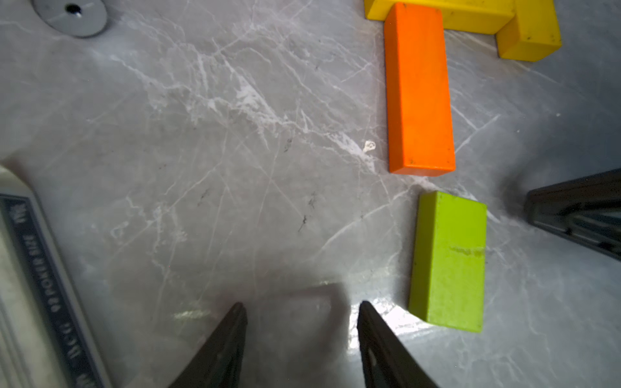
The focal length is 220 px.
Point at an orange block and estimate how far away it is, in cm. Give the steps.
Pixel: (421, 148)
Edge pixels: (387, 90), (448, 88)
Size in the image = √((448 − 387)² + (90 − 88)²) = 61 px
Physical size ≈ 3.2 cm
Distance from the camera = focal length × physical size / size in the image = 220 × 3.2 / 61 = 11.5 cm
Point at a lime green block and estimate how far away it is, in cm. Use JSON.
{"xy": [447, 290], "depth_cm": 10.1}
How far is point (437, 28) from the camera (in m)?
0.123
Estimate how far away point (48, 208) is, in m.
0.094
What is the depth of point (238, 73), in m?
0.117
